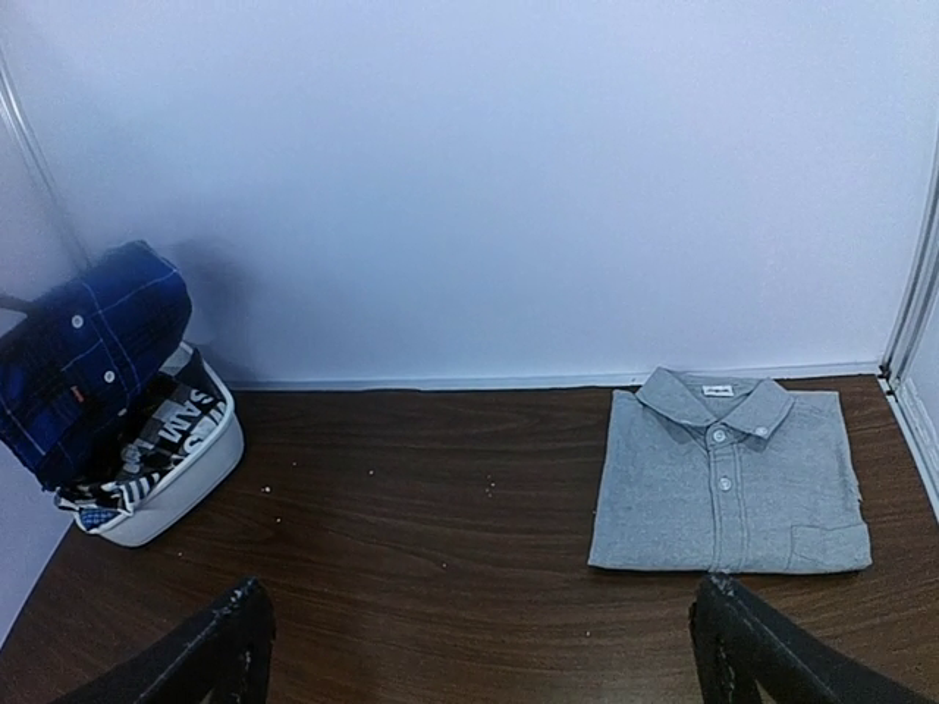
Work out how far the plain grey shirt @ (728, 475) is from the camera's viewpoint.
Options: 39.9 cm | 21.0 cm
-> 39.9 cm
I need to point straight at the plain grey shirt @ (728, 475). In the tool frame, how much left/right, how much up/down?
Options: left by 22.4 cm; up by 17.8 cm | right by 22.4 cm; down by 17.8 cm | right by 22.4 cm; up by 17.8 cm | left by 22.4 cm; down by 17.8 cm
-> right by 22.4 cm; down by 17.8 cm
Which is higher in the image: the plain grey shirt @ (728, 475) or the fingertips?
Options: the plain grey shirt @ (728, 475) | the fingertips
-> the plain grey shirt @ (728, 475)
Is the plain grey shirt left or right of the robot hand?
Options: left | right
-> right
